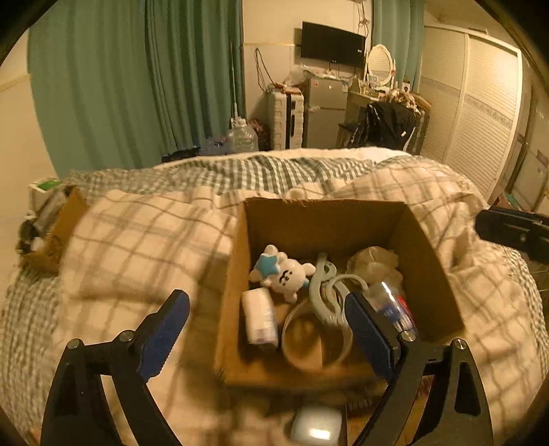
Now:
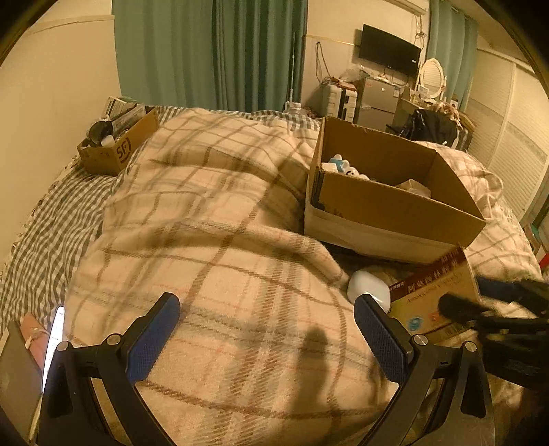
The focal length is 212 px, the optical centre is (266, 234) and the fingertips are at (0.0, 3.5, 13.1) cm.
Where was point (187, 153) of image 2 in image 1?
[97, 290]
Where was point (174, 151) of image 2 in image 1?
[87, 284]
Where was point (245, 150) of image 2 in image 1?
[154, 274]
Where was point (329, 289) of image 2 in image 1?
[269, 433]
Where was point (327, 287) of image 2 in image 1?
[268, 433]
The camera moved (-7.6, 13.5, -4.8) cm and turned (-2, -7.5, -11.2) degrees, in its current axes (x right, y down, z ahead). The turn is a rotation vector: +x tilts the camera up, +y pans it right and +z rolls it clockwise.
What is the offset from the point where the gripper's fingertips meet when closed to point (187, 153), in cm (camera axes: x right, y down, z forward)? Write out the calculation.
Match in image 1: (97, 290)
Lens distortion: too large to triangulate
Depth ≈ 27.0 cm
Right of the camera ≈ -11.2 cm
Down from the camera ≈ -11.6 cm
Offset = (right, down, depth) - fingertips = (-11.2, -11.6, 27.0) - (0.0, 3.5, 13.1) = (-11.2, -15.1, 13.9) cm
Between the fingers? no
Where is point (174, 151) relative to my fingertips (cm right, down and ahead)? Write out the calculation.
Match in image 1: (87, 284)
Lens distortion: too large to triangulate
Depth ≈ 27.2 cm
Right of the camera ≈ -13.3 cm
Down from the camera ≈ -12.1 cm
Offset = (right, down, depth) - fingertips = (-13.3, -12.1, 27.2) - (0.0, 3.5, 13.1) = (-13.3, -15.6, 14.1) cm
Between the fingers? no
